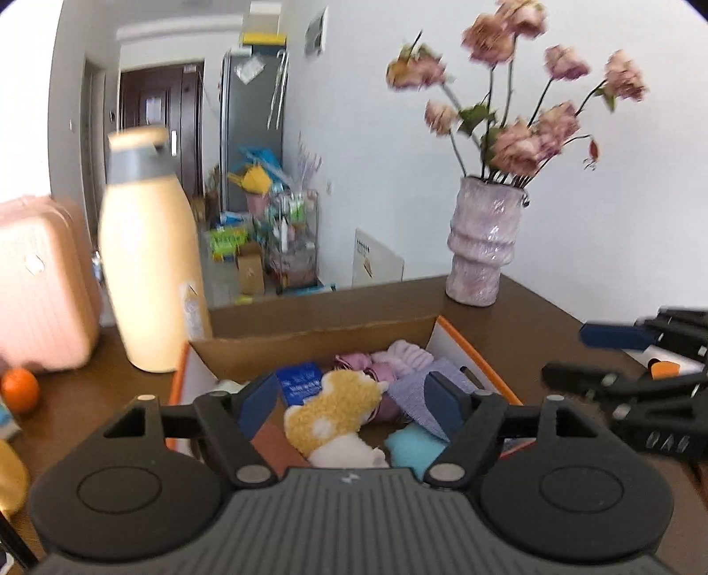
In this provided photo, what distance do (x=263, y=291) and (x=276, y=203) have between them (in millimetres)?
580

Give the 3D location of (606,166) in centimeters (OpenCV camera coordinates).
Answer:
(50.4, -25.8, 47.2)

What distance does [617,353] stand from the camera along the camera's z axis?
0.485 m

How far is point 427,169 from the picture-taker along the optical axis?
1.067 m

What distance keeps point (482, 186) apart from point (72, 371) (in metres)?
0.729

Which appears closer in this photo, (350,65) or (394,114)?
(394,114)

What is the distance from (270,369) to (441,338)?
0.742ft

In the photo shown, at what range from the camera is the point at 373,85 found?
1250 mm

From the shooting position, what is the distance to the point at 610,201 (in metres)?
0.485

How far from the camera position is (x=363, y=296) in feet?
2.061

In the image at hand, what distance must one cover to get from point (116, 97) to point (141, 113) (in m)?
0.460

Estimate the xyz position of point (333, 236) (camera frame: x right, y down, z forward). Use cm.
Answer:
(-10.7, -34.2, 188.0)

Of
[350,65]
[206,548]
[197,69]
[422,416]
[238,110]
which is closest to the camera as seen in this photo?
[206,548]

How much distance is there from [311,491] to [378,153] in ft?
4.720

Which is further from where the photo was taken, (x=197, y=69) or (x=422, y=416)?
(x=197, y=69)

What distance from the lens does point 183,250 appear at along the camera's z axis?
1.207 feet

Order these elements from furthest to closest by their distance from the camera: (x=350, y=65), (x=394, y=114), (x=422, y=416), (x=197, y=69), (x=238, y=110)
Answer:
(x=197, y=69) > (x=238, y=110) > (x=350, y=65) > (x=394, y=114) > (x=422, y=416)

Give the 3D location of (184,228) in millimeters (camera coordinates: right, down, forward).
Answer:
(-206, -84, 364)

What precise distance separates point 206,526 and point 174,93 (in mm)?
4833

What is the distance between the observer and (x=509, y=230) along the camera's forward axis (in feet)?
1.774

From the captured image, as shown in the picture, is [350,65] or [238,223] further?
[238,223]

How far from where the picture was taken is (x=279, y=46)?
2282 mm

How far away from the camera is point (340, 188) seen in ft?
5.661
